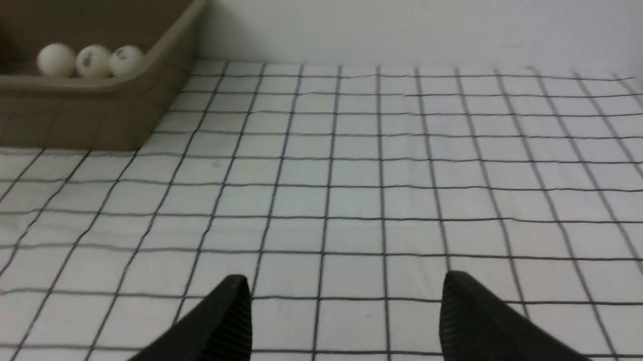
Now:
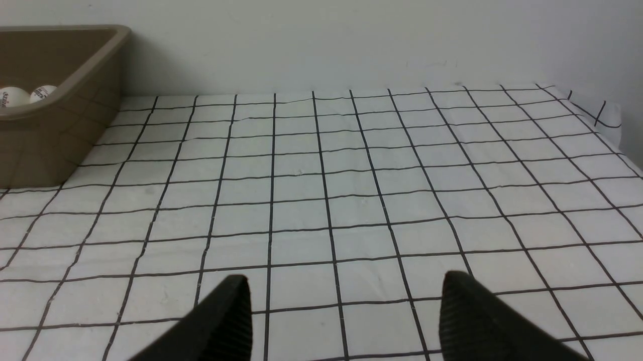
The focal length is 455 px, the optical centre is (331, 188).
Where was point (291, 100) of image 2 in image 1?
[355, 75]
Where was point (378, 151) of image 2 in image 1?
[437, 139]
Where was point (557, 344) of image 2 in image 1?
on the gripper
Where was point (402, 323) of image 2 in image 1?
hidden
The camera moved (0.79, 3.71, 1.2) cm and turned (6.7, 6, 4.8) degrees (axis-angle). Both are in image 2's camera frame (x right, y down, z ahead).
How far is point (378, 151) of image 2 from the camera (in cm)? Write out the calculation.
Match in image 1: (437, 139)
Lens distortion: small
Corrected for the turn = (437, 139) rotated by (-6.7, -6, -4.8) degrees = (385, 186)
Shift in y = 186 - 151 = 35 px
Pixels from centre = 186 - 188 = -2 px
Depth = (focal length * move down - pixels from centre * move ahead) / shift = (455 * 3.71 - (-2) * 1.2) / 35 = (1688.05 - (-2.4)) / 35 = 1690.45 / 35 = 48.3 cm
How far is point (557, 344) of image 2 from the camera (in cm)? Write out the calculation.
Match in image 1: it moves with the camera, so can't triangulate
Estimated depth ≈ 8.2 cm
